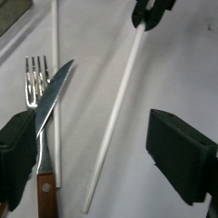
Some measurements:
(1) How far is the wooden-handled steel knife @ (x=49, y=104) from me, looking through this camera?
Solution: 169 millimetres
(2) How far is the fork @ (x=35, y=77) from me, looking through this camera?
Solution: 187 millimetres
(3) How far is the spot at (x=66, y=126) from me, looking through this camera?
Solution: 170 millimetres
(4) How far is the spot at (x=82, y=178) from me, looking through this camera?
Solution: 153 millimetres
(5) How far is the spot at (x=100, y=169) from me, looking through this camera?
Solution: 158 millimetres
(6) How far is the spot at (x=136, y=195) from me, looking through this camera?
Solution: 154 millimetres
